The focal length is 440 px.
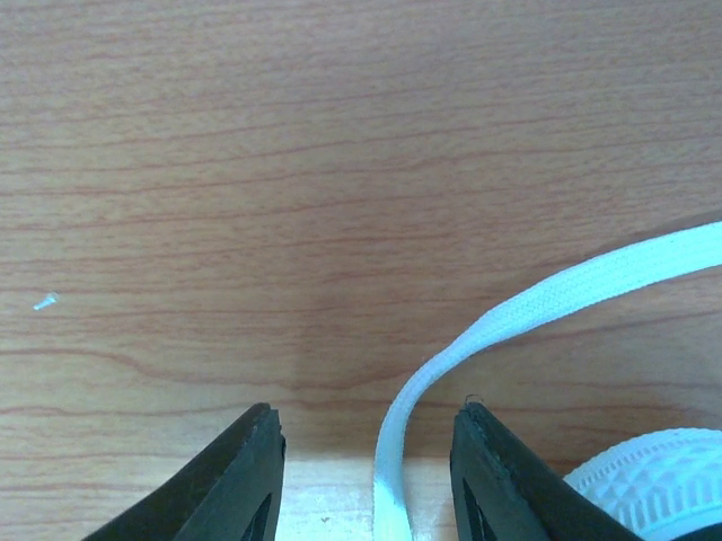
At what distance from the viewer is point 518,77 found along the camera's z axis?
10.6cm

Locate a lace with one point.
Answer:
(530, 299)

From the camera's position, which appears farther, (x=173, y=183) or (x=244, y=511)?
(x=173, y=183)

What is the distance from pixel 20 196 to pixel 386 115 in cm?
9.3

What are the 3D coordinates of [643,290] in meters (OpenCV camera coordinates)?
(0.069, 0.005, 0.107)

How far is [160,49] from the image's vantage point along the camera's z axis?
107mm

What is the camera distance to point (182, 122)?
10.8 cm

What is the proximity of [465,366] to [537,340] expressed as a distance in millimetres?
19

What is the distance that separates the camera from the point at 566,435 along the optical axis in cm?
10.8

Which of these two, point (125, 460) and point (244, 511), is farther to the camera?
point (125, 460)

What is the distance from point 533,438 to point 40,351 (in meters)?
0.125

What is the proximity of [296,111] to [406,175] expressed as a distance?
3.1 centimetres

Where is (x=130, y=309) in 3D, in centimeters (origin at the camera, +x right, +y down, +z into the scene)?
(-5.7, 1.0, 10.9)

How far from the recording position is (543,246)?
0.351 ft

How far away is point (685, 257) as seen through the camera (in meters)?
0.106

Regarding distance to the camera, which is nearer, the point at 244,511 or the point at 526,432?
the point at 244,511

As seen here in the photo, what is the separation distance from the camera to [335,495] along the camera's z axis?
0.110 metres

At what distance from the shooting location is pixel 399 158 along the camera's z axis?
0.107 m
